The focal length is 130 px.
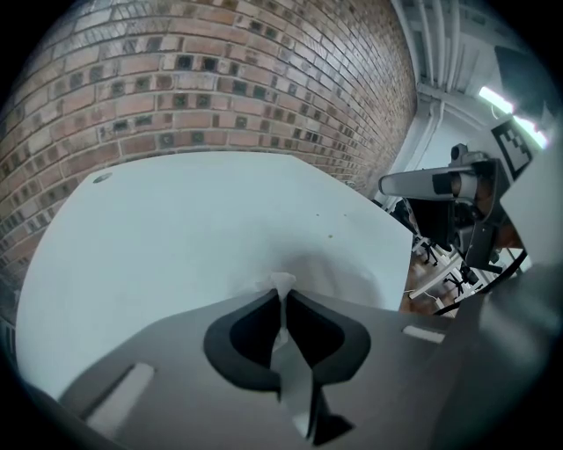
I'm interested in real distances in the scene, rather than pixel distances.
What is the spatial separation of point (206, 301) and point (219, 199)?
0.506ft

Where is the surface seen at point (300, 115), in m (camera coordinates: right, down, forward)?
(0.090, -0.504, 0.505)

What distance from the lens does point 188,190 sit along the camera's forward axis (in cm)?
20.2

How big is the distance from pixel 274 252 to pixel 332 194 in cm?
25.4

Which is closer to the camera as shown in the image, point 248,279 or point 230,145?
point 248,279

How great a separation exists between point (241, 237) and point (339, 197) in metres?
0.278

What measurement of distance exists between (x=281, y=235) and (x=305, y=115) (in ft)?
2.113

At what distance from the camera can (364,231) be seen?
0.229 m

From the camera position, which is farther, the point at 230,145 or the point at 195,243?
the point at 230,145

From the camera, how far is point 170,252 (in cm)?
11.3

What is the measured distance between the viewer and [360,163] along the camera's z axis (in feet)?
3.798

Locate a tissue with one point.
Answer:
[281, 284]

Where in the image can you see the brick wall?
[220,79]

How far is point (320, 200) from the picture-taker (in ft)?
0.921

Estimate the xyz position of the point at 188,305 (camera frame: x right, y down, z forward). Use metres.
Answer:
(-0.075, 0.066, 0.085)

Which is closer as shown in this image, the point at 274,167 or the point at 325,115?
the point at 274,167

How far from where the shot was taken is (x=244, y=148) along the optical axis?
0.479 metres

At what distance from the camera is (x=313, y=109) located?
1.684ft

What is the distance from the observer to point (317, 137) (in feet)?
2.127
